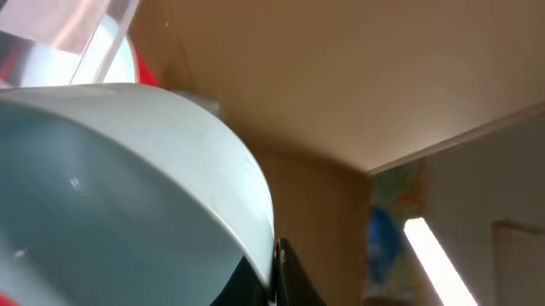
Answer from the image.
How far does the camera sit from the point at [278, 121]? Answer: 33.5 in
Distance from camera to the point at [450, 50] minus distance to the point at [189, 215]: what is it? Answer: 14.5 in
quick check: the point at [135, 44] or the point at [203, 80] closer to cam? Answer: the point at [135, 44]
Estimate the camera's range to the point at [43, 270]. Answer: 4.3 in
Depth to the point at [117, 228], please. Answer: 5.1 in
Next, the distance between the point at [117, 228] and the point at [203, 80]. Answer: 25.6 in
